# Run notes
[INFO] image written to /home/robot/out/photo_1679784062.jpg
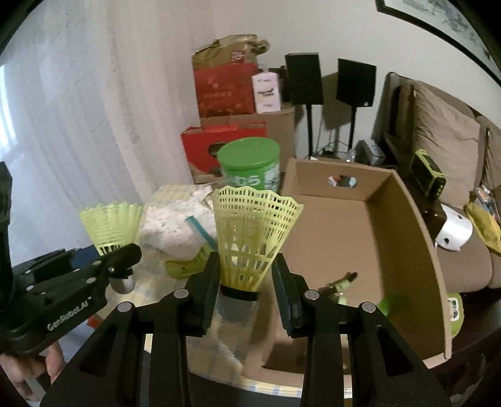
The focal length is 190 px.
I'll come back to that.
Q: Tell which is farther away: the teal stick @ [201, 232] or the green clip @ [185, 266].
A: The teal stick
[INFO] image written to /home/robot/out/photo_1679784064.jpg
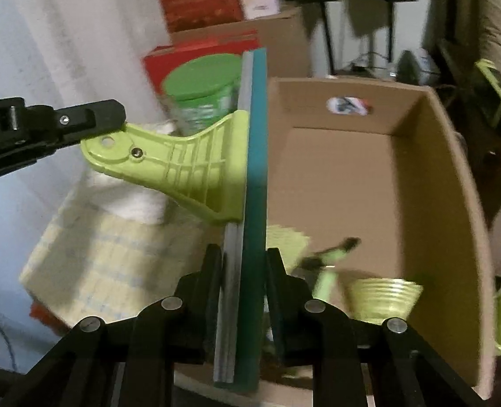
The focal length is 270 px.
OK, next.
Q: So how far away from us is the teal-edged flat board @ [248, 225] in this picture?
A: About 5.1 inches
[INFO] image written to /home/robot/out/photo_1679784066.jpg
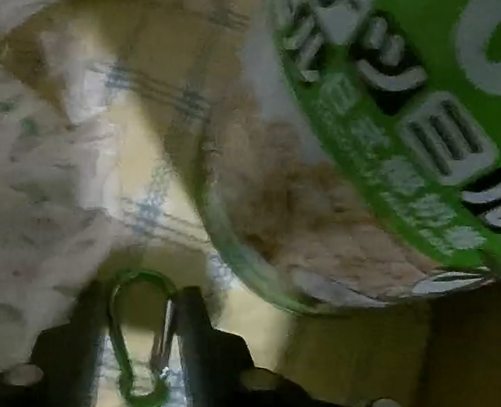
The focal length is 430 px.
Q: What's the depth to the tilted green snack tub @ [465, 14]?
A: About 1.5 inches
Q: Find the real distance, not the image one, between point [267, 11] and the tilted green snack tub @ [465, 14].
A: About 1.7 inches
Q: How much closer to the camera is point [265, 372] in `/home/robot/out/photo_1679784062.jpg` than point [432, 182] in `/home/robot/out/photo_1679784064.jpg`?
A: 6.0 inches
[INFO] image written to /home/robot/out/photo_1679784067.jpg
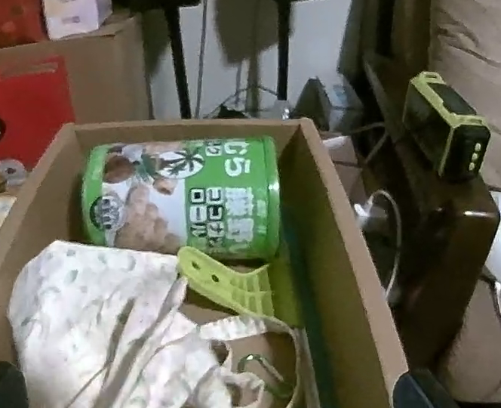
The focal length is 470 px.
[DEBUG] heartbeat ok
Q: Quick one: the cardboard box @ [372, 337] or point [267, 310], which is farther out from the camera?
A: Point [267, 310]
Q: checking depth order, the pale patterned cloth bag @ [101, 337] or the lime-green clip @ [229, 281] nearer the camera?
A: The pale patterned cloth bag
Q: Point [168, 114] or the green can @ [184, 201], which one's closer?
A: The green can @ [184, 201]
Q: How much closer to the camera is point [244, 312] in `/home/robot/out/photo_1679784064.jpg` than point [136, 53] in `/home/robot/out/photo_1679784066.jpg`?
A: 1.5 inches
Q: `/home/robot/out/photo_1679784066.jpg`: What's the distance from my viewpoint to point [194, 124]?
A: About 5.7 inches
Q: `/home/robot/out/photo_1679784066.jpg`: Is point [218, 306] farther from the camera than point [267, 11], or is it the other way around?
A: Point [218, 306]
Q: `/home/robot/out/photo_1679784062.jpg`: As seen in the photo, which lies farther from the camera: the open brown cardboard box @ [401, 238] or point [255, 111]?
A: Point [255, 111]
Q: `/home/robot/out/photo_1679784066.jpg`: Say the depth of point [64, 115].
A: About 4.7 inches
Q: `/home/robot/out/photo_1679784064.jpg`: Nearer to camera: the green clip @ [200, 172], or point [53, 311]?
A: The green clip @ [200, 172]
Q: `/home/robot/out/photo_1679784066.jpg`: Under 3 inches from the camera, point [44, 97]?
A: No
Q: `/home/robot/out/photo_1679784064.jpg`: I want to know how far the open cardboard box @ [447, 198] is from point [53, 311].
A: About 19.9 inches
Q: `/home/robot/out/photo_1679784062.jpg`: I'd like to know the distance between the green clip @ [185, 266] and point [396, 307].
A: About 13.4 inches
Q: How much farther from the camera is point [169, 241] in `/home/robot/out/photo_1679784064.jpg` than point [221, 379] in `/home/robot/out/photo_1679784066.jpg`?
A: 9.7 inches
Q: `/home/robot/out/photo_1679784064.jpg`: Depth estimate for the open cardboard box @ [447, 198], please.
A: About 8.9 inches
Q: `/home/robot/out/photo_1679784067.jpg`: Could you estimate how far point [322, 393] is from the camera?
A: About 11.0 inches
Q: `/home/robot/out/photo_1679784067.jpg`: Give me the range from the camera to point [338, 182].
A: About 13.4 inches
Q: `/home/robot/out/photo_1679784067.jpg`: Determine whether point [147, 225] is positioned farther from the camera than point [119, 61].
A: No
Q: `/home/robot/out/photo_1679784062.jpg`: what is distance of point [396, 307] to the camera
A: About 7.7 inches
